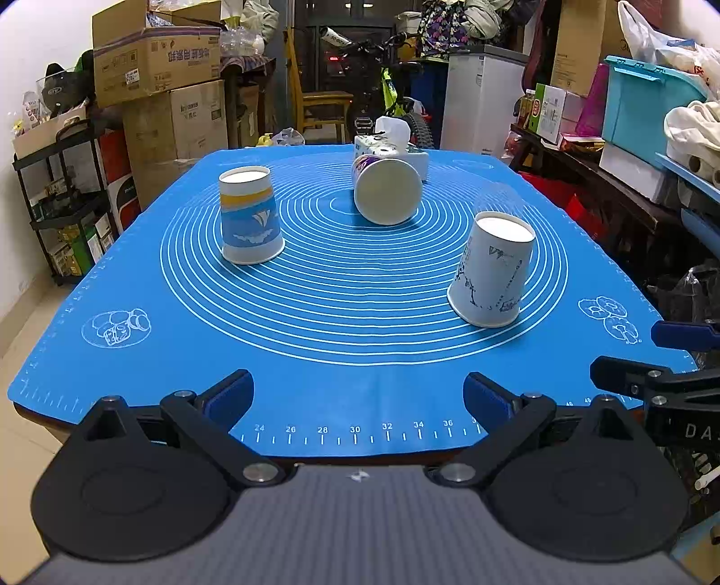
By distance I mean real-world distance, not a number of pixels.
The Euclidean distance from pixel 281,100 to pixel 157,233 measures 2019 mm.
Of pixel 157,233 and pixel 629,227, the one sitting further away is pixel 629,227.
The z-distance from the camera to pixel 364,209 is 384 mm.
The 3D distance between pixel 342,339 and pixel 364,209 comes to 189 mm.
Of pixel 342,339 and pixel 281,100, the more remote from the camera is pixel 281,100.
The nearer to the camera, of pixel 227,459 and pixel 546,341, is pixel 227,459.
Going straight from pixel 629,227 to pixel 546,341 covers 702 mm.
